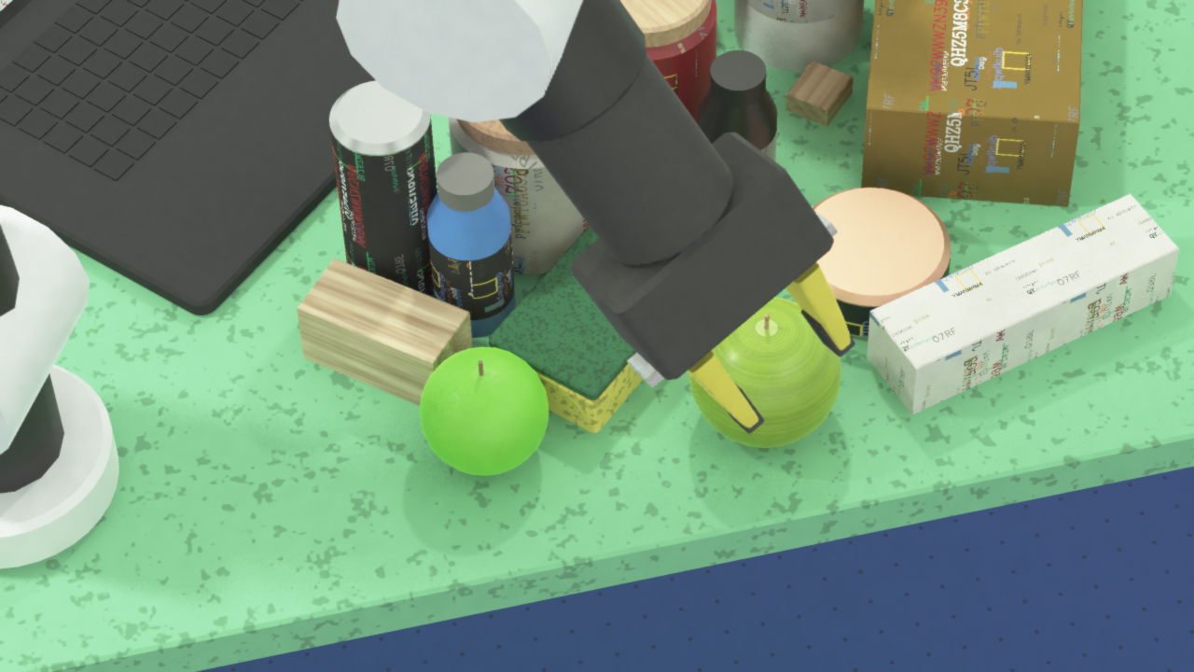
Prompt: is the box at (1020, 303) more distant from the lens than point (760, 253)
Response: Yes.

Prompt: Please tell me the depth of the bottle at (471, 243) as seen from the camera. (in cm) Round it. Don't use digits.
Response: One hundred seventy centimetres.

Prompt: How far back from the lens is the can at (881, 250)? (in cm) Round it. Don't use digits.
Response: One hundred seventy-five centimetres.

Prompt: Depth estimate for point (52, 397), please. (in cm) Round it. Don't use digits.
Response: One hundred sixty-five centimetres.

